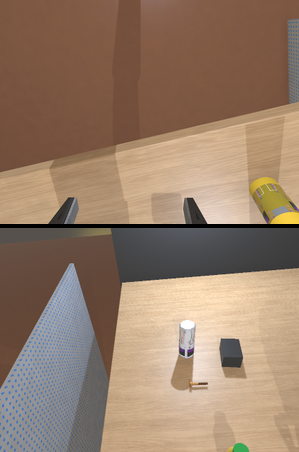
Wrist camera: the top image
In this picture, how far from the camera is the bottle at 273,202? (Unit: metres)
0.297 metres
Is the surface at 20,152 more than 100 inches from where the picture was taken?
No
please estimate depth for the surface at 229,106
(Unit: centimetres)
123.9 centimetres
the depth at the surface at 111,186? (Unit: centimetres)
35.9 centimetres
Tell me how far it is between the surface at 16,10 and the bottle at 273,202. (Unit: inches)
53.2 inches
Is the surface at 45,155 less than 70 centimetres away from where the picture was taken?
No
